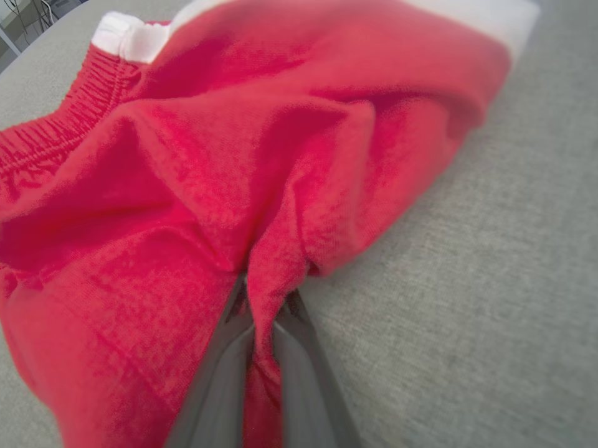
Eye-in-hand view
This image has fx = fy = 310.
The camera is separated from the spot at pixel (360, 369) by 8 cm.
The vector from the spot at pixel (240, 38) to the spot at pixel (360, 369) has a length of 11 cm.
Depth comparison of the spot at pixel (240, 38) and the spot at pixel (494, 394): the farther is the spot at pixel (240, 38).
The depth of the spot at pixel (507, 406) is 7 cm.
